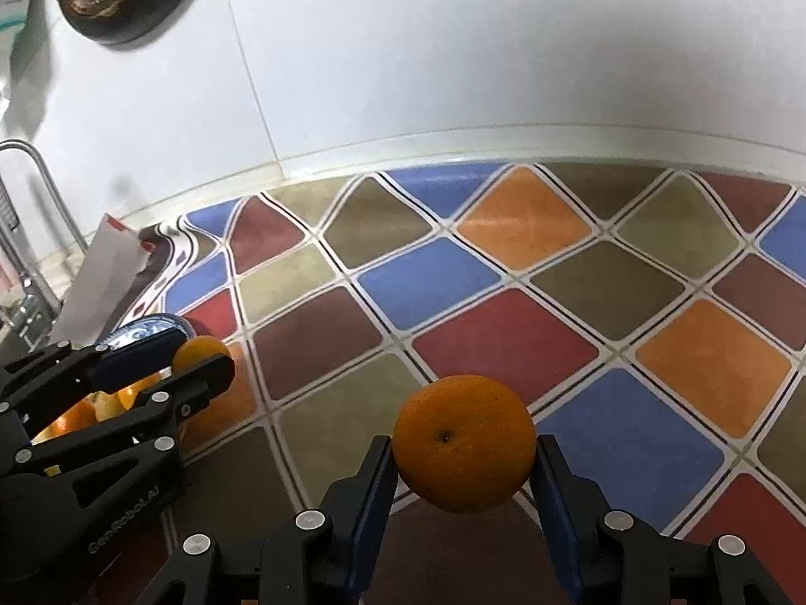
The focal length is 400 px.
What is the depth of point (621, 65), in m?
0.206
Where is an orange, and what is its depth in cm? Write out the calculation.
Position in the image: (463, 434)
Endpoints: (401, 476), (528, 413)
Size in the image = sqrt((528 - 401)^2 + (476 - 413)^2) = 142 px
True size ≈ 4.0 cm
Distance = focal length * true size / size in the image = 400 * 4.0 / 142 = 11.3 cm
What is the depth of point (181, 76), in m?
0.224
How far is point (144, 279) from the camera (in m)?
0.322
